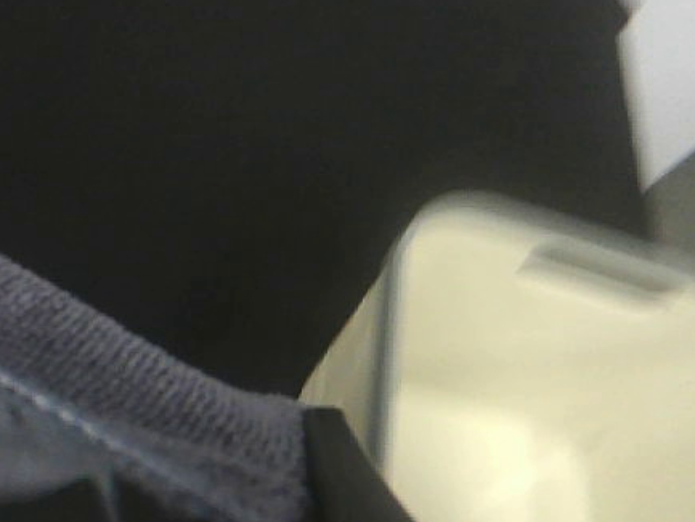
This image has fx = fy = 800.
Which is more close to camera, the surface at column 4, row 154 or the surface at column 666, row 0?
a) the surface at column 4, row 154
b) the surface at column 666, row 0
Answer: a) the surface at column 4, row 154
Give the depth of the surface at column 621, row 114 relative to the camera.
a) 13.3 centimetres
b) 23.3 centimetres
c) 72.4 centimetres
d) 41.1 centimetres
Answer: c) 72.4 centimetres
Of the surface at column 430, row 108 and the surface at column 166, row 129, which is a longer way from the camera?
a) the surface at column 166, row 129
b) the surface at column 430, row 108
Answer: b) the surface at column 430, row 108
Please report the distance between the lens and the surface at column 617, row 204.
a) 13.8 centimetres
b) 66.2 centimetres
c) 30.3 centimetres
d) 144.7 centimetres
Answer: b) 66.2 centimetres
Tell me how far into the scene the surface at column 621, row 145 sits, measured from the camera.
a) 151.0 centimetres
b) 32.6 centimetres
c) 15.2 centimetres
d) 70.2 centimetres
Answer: d) 70.2 centimetres
